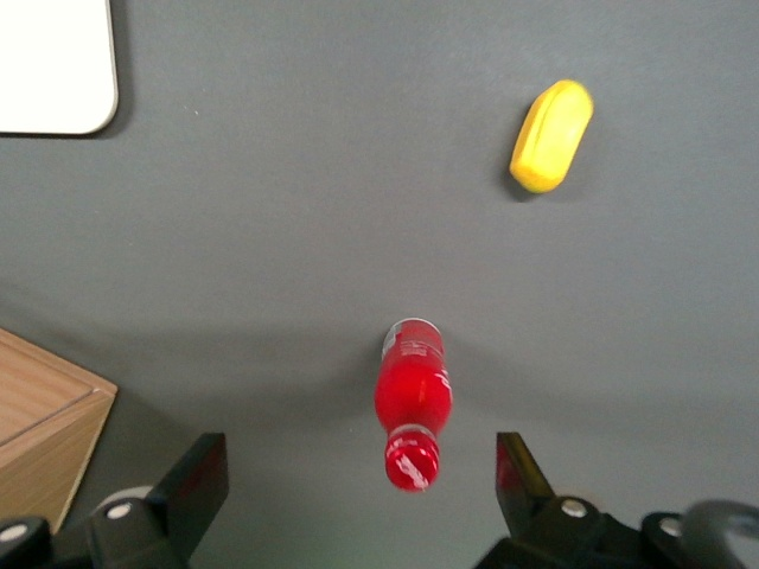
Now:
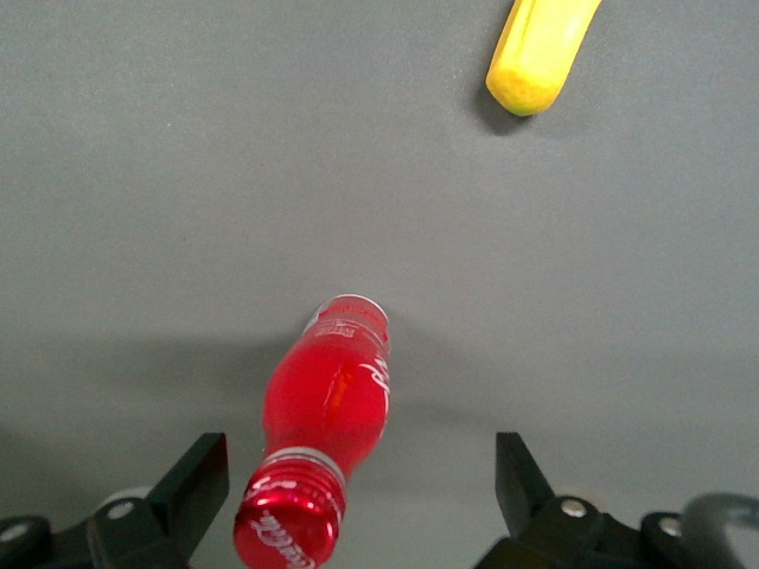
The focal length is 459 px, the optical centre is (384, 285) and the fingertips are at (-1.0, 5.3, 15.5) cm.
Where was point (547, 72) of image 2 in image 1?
[553, 169]
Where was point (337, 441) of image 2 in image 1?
[429, 420]
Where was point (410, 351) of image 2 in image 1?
[458, 357]
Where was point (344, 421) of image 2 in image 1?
[430, 408]
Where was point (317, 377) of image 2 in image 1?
[411, 383]
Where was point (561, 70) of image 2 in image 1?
[564, 166]
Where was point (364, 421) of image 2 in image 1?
[441, 408]
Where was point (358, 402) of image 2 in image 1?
[436, 397]
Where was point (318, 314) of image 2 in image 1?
[394, 335]
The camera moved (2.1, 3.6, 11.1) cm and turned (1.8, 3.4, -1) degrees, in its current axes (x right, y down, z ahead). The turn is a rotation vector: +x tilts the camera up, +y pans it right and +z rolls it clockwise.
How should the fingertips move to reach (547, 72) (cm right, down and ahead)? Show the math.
Match in image 1: (553, 169)
Lens distortion: small
With the camera's turn undone = (553, 169) rotated by (-1.8, -3.4, 1) degrees = (523, 189)
Parallax in y = 189 - 72 = 117 px
Pixels from centre = 189 - 285 = -96 px
Depth = (focal length * move down - pixels from centre * move ahead) / parallax = (459 * 3.6 - (-96) * 11.1) / 117 = (1652.4 - (-1065.6)) / 117 = 2718 / 117 = 23.2 cm
Right of the camera = (x - centre x) * depth / focal length = (547 - 384) * 23.2 / 459 = 8.2 cm
Down from the camera = (y - centre y) * depth / focal length = (72 - 285) * 23.2 / 459 = -10.8 cm
From the fingertips = (right, down, depth) - fingertips = (8.2, -10.8, 23.2) - (-1.0, 5.3, 15.5) = (9.2, -16.1, 7.7) cm
Is that point where the fingertips would close? no
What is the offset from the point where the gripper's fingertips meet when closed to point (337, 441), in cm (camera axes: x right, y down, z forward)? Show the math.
Match in image 1: (429, 420)
Lens distortion: small
With the camera's turn undone = (429, 420) rotated by (-1.8, -3.4, 1) degrees = (399, 436)
Parallax in x = 399 - 337 = 62 px
Pixels from centre = 399 - 384 = 15 px
Depth = (focal length * move right - pixels from centre * move ahead) / parallax = (459 * 2.1 - 15 * 11.1) / 62 = (963.9 - 166.5) / 62 = 797.4 / 62 = 12.9 cm
Right of the camera = (x - centre x) * depth / focal length = (337 - 384) * 12.9 / 459 = -1.3 cm
Down from the camera = (y - centre y) * depth / focal length = (441 - 285) * 12.9 / 459 = 4.4 cm
From the fingertips = (right, down, depth) - fingertips = (-1.3, 4.4, 12.9) - (-1.0, 5.3, 15.5) = (-0.3, -0.9, -2.6) cm
Is that point where the fingertips would close? maybe
